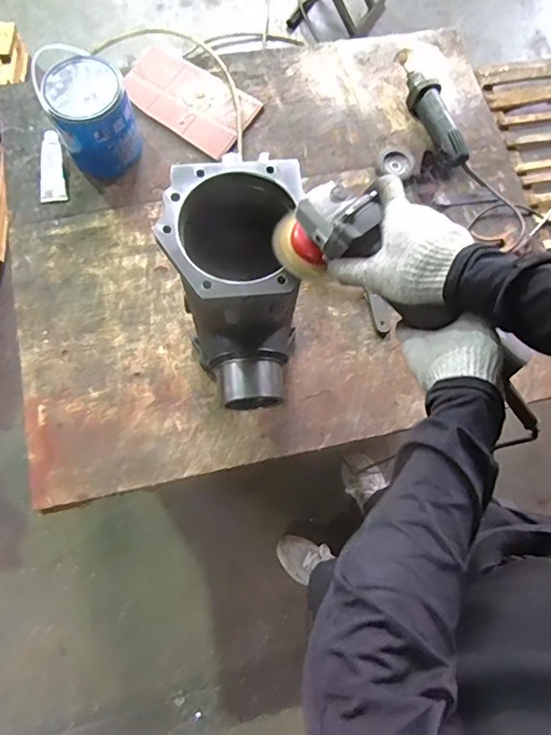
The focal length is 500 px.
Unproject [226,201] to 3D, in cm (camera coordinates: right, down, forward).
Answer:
(-5.9, -19.8, 59.9)

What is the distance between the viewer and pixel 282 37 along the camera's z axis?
5.804 ft

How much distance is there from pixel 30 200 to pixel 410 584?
1009 millimetres

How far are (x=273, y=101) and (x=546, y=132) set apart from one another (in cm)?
100.9

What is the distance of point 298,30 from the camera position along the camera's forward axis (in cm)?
177.8

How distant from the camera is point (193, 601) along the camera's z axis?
127.9 centimetres

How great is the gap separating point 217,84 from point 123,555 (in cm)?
114.4

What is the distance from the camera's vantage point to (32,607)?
4.162 feet

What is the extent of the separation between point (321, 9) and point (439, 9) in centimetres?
44.7

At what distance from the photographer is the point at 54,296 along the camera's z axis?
3.098ft

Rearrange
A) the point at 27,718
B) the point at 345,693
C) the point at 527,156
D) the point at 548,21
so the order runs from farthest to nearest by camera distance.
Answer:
1. the point at 548,21
2. the point at 527,156
3. the point at 27,718
4. the point at 345,693

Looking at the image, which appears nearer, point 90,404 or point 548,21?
point 90,404

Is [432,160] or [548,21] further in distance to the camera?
[548,21]

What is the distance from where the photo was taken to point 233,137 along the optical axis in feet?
3.479

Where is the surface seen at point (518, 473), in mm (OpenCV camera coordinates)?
(667, 292, 1374)

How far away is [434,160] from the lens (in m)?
1.069

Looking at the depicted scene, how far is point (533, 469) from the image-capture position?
137.3cm

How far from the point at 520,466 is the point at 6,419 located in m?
1.396

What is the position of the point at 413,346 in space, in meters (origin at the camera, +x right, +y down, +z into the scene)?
(0.124, -0.019, 0.451)

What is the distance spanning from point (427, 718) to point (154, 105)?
114.8 centimetres

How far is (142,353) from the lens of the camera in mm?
943

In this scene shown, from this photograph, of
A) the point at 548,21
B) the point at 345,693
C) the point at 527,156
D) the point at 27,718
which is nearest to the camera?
the point at 345,693

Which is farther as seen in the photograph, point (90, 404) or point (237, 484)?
point (237, 484)
